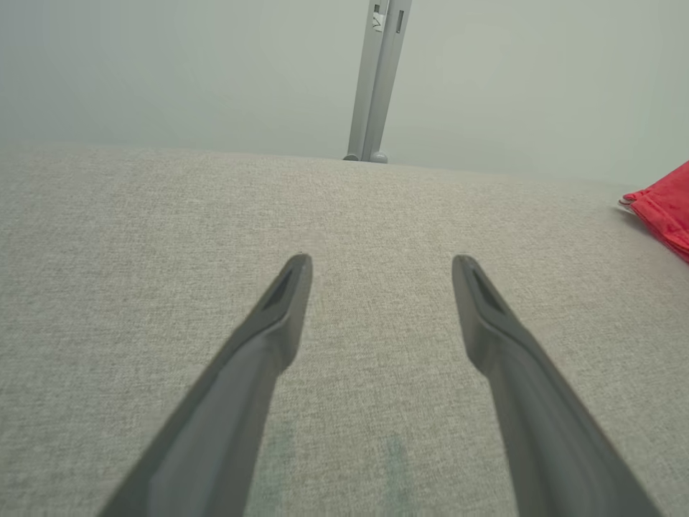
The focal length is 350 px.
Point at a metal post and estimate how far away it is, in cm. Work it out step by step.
Pixel: (378, 78)
Edge pixels: (358, 76), (393, 82)
Size in the image = sqrt((393 - 358)^2 + (82 - 76)^2) = 36 px
Actual size ≈ 6.9 cm
Depth = focal length * actual size / size in the image = 350 * 6.9 / 36 = 67.1 cm
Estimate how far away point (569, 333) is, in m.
0.22
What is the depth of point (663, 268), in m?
0.31
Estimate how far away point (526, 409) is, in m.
0.06
